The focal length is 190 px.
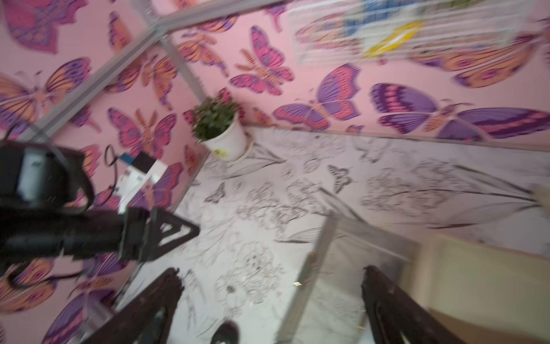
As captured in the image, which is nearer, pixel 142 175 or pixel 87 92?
pixel 142 175

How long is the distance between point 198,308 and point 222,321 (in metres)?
0.080

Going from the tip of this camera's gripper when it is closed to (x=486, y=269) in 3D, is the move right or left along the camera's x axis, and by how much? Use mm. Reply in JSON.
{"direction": "right", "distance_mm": 216}

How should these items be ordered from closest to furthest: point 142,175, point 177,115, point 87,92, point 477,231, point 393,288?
point 393,288
point 142,175
point 477,231
point 87,92
point 177,115

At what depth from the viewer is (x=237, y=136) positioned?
667 millimetres

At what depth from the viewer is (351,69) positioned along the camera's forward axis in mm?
505

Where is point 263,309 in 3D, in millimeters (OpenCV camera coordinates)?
(-17, 306, 450)

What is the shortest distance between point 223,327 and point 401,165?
58.8cm

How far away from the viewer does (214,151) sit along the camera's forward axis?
2.236 feet

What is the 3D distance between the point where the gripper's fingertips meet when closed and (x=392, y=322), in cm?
5.2

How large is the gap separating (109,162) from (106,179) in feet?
0.153

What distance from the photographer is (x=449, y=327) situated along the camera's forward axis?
190 millimetres

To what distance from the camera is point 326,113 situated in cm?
64.2

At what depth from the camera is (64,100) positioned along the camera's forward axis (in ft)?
1.525

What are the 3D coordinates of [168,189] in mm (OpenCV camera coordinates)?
(-393, 76, 747)

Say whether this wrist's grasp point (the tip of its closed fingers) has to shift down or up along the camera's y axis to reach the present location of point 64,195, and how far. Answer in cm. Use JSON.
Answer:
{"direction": "up", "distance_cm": 2.1}

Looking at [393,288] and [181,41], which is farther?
[181,41]

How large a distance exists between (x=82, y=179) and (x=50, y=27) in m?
0.449

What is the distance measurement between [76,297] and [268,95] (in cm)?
81.3

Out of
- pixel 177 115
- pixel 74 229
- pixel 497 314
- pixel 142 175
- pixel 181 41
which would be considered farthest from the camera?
pixel 177 115

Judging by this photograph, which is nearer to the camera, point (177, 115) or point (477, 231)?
point (477, 231)

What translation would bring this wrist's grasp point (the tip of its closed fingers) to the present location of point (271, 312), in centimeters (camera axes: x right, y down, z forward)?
(0.1, 25.7, 34.6)

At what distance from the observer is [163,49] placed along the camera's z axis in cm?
65.8

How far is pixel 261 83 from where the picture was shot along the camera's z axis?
0.654 meters

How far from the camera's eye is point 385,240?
447mm

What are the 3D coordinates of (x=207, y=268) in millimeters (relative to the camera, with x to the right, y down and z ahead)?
(-176, 262, 544)

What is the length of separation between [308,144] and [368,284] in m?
0.598
